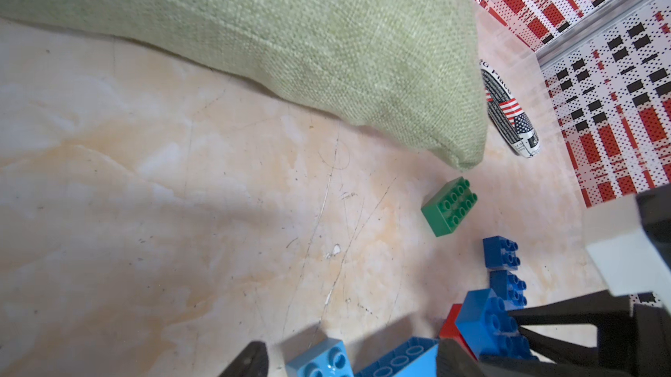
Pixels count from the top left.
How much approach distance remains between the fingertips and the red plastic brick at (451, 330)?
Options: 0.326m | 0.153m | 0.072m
0.072m
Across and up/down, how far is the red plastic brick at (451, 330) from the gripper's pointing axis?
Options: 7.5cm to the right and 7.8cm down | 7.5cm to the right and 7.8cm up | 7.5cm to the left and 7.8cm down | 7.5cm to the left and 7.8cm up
7.5cm to the right and 7.8cm down
